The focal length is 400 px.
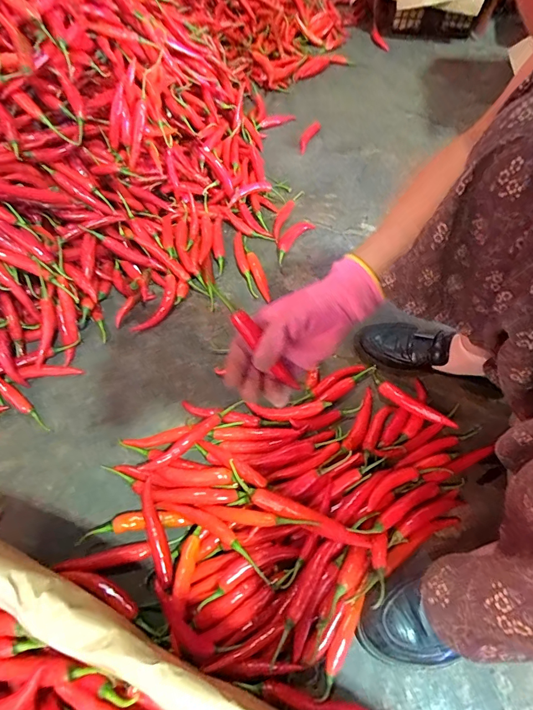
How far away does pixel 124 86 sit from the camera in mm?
645

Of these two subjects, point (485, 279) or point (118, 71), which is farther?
point (118, 71)

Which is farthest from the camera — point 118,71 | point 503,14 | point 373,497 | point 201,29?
point 503,14

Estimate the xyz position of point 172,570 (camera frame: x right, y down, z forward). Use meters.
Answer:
(-0.114, 0.261, 0.481)

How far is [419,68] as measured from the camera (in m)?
1.173

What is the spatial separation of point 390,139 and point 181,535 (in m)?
1.010

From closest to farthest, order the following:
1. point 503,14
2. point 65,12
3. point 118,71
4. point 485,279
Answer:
point 485,279 → point 65,12 → point 118,71 → point 503,14

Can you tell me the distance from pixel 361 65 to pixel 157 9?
66.3 centimetres

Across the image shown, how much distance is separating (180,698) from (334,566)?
0.776 ft

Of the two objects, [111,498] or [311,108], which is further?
[311,108]

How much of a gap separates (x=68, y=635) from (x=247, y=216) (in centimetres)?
73.2

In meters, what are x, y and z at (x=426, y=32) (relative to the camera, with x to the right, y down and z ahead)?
(0.506, -1.022, 1.258)

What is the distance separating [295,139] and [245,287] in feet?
1.580

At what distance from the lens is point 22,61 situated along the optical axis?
1.793 feet

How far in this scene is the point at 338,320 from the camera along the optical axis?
391mm

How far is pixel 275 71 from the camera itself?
111.4 cm

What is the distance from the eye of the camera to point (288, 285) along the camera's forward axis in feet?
2.410

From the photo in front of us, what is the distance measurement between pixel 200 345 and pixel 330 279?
320 millimetres

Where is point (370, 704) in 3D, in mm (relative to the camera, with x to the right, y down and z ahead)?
(115, 384, 437)

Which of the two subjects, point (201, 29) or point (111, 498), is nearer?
point (111, 498)

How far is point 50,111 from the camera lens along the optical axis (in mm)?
627

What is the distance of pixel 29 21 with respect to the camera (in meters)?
0.558

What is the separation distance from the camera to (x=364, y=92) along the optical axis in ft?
3.689
